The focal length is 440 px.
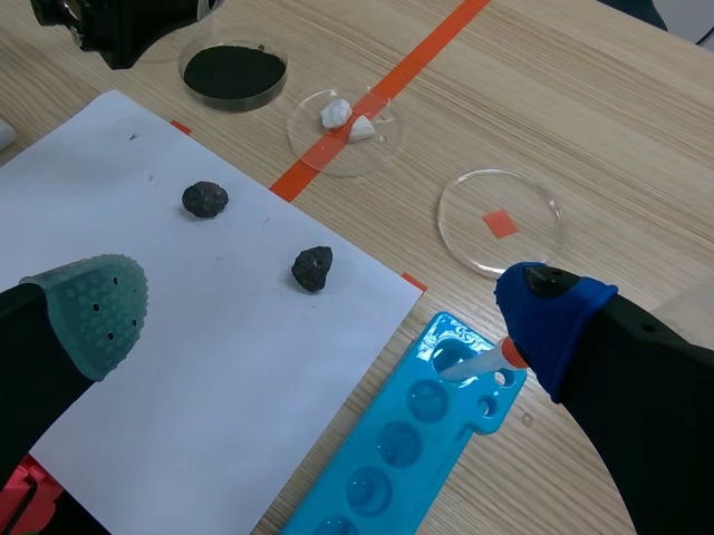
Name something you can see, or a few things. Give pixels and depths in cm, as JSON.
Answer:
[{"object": "white paper", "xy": [224, 369], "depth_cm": 26.5}, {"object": "blue rack", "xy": [379, 480], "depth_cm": 18.2}]

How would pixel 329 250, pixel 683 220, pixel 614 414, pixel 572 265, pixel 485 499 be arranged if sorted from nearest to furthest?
pixel 614 414 < pixel 485 499 < pixel 329 250 < pixel 572 265 < pixel 683 220

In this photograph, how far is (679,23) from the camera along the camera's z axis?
2.913 feet

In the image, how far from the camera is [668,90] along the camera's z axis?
1.301 ft

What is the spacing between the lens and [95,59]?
36.7cm

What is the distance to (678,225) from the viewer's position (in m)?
0.334

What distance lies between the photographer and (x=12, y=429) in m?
0.077

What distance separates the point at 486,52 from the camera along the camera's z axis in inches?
15.84

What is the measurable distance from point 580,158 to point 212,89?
1.008 ft

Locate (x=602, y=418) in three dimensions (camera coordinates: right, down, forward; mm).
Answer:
(46, 29, 83)

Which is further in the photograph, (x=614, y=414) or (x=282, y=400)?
(x=282, y=400)

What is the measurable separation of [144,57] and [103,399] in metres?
0.286

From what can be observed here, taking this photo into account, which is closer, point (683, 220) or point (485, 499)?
point (485, 499)

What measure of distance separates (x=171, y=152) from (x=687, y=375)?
346 millimetres

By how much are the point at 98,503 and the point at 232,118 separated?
0.903ft

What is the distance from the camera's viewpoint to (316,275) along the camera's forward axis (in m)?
0.280

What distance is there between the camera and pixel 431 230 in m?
0.318

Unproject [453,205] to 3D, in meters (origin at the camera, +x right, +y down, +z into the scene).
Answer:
(0.067, -0.045, 0.328)
